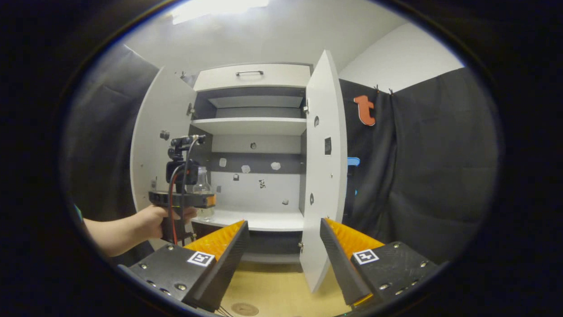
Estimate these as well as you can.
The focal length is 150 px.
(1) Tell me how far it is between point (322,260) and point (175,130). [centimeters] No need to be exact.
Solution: 61 centimeters.
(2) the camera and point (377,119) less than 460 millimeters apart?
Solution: No.
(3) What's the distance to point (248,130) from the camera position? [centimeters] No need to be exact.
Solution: 67 centimeters.
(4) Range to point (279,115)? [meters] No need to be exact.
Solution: 0.79 meters.
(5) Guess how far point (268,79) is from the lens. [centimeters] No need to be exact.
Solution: 49 centimeters.
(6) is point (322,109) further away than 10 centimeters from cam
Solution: Yes.
